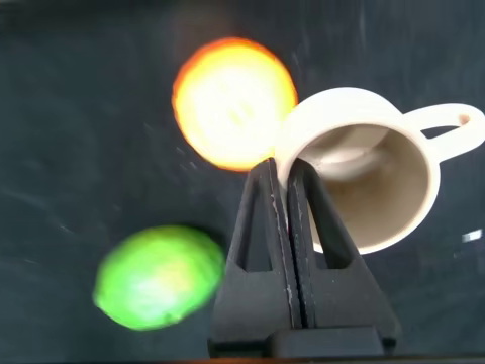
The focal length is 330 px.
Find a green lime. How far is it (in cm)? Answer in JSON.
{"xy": [159, 275], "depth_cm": 19.2}
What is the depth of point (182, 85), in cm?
18.4
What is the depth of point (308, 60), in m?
0.228
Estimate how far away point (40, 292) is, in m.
0.242
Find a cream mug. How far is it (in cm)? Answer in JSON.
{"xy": [370, 166], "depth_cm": 13.0}
